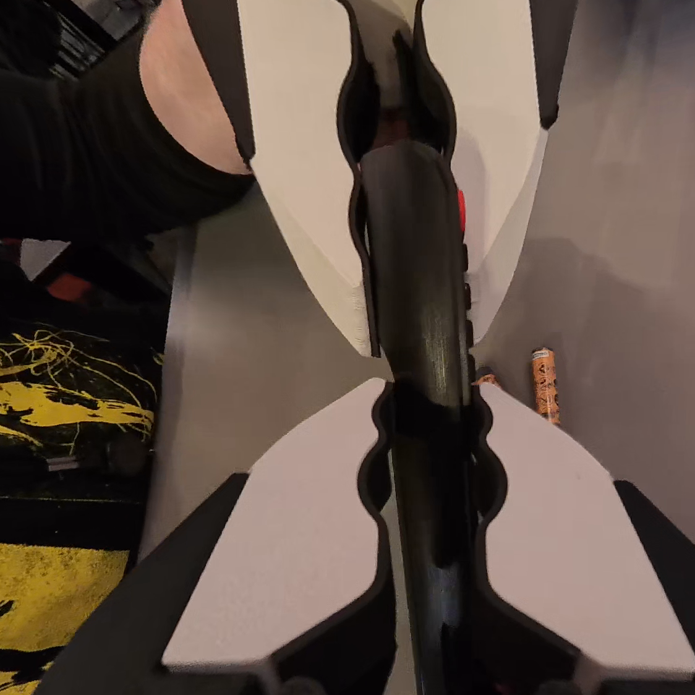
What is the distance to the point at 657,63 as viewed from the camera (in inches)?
10.06

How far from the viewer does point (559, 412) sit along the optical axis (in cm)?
21.6

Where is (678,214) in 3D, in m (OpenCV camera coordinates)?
(0.152, -0.060, 0.218)

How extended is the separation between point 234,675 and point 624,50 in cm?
33.2

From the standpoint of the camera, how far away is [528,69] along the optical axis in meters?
0.13

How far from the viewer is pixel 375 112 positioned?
0.16 metres

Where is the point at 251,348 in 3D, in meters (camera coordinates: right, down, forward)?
(-0.064, 0.005, 0.374)

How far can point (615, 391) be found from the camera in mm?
204

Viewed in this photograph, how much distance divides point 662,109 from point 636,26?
5.9cm

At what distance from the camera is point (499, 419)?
106 millimetres

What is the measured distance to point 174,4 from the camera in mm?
287

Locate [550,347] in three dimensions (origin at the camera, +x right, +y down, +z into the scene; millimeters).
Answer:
(99, 1, 231)

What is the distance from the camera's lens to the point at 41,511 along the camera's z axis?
0.32 metres

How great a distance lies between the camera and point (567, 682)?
51 millimetres
